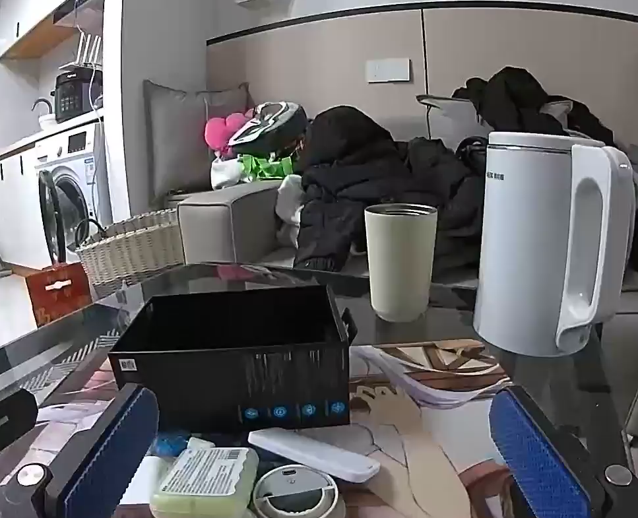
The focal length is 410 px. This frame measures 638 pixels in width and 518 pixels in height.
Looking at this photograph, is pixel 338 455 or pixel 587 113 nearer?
pixel 338 455

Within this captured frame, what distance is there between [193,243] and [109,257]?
383 millimetres

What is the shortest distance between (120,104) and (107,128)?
127 mm

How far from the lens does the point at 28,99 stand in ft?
8.059

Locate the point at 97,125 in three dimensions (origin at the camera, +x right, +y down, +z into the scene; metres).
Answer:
(-0.915, -0.561, 1.438)

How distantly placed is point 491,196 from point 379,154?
85.2cm

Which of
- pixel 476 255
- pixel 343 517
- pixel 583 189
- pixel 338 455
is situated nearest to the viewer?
pixel 343 517

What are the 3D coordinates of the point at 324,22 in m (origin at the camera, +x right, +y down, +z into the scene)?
(0.022, -1.000, 1.500)

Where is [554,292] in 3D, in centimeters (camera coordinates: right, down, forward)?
(23.4, 3.1, 35.3)

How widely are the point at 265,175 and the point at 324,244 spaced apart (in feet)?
1.798

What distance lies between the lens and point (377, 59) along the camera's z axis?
1449mm

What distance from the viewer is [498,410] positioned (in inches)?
3.98

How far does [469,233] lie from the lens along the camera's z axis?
0.843 meters

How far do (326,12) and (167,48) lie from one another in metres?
0.710

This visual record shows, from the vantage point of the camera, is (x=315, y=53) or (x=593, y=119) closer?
(x=593, y=119)

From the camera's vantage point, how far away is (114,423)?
0.281ft

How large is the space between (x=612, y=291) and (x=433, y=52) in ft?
4.423

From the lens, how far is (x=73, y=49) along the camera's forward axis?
2.212 meters

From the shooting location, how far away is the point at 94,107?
1.486m

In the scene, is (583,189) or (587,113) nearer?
(583,189)

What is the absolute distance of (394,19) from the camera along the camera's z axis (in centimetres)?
137.7

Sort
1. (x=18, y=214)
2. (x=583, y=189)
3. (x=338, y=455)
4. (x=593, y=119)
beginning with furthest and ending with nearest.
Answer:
(x=18, y=214) → (x=593, y=119) → (x=583, y=189) → (x=338, y=455)

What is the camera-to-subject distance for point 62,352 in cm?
41.5
